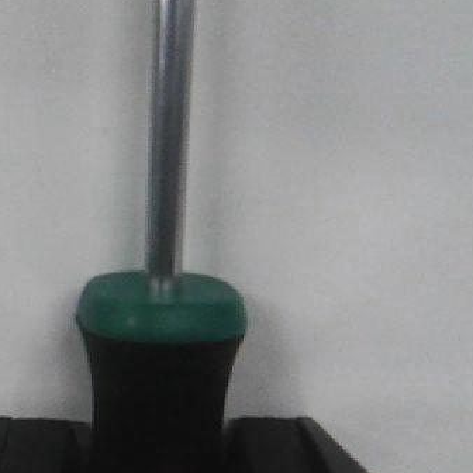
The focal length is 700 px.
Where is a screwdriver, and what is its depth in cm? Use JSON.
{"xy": [164, 327], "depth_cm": 9.3}
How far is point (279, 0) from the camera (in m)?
0.12
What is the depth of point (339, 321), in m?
0.13
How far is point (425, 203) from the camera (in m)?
0.12
